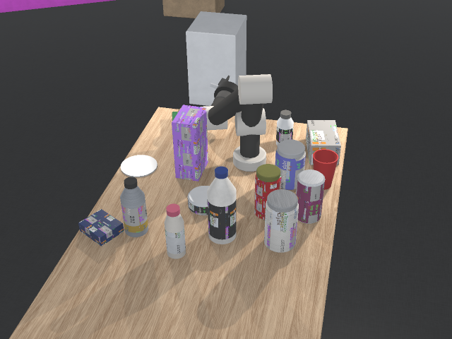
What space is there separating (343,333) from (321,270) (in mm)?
833

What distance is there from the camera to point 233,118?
1.86m

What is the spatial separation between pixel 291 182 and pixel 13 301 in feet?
4.07

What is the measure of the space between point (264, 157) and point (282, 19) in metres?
2.93

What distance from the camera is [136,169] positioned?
164.4 centimetres

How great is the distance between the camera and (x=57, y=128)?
3.16 m

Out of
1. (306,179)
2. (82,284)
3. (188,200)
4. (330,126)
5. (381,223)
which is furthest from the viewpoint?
(381,223)

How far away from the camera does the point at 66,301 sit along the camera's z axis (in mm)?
1265

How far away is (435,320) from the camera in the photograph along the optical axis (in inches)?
82.93

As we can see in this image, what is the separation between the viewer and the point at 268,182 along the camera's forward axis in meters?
1.40

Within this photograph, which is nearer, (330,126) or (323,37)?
(330,126)

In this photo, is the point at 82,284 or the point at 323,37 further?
the point at 323,37

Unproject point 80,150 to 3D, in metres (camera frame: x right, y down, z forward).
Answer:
(-0.734, -0.098, 2.999)

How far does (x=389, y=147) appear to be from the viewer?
9.822ft

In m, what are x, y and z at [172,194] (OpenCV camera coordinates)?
(-0.139, 0.066, 1.558)

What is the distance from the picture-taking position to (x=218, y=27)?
3.15 metres

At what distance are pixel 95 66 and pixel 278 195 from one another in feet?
8.87

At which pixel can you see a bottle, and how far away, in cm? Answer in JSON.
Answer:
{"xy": [174, 232], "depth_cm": 131.9}

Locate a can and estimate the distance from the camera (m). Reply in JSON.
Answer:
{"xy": [310, 195], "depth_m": 1.404}
